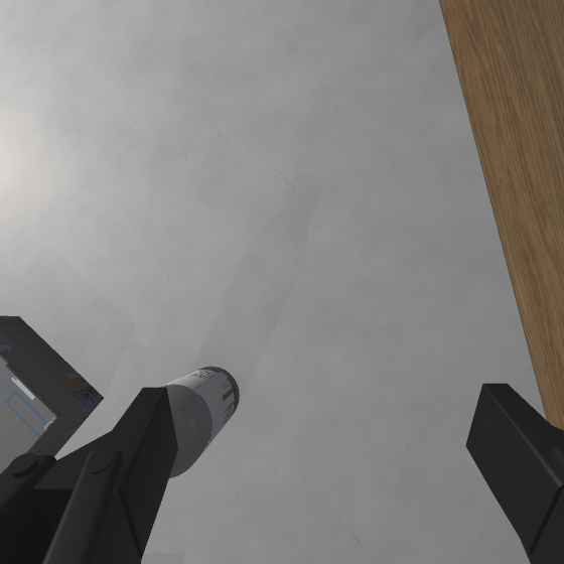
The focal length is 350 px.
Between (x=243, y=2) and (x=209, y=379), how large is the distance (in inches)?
15.73

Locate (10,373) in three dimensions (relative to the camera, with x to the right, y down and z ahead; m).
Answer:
(-0.227, 0.076, 0.295)

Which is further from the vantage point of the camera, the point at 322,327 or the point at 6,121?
the point at 6,121

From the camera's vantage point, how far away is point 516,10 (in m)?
1.351

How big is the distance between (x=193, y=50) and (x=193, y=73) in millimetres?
26

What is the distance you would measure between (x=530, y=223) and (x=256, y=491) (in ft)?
4.484

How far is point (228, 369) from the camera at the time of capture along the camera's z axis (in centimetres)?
34.6

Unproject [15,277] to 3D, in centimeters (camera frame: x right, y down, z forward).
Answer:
(-28.1, -0.5, 37.2)

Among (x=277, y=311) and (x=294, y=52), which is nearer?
(x=277, y=311)

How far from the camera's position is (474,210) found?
1.130 ft

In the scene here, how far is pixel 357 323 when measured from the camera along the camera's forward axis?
34.1cm

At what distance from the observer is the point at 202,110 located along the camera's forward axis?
0.377 metres

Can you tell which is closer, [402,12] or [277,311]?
[277,311]

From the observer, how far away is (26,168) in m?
0.385

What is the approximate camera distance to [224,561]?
327 millimetres

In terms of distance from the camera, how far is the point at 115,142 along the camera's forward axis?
380 mm

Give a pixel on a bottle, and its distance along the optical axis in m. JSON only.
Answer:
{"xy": [199, 411], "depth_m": 0.230}

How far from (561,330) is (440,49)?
123.8cm
